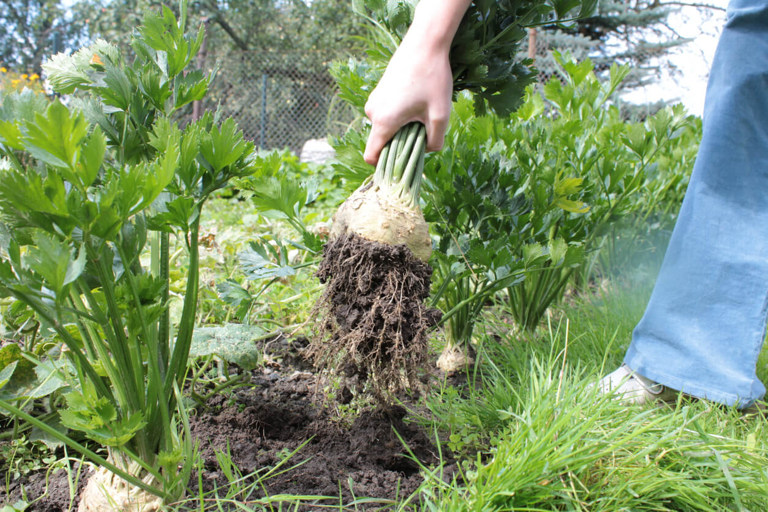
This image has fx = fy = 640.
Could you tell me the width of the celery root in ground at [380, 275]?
4.1 in
